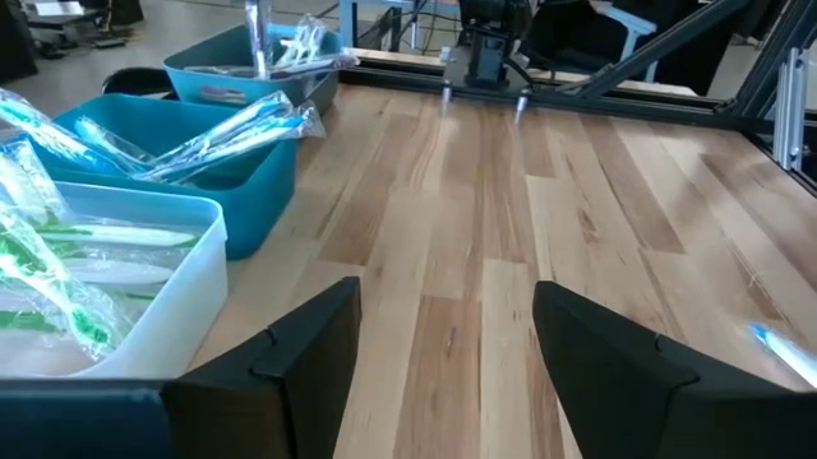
[INFO] tool tip to the blue bin at (250, 185): 213 mm
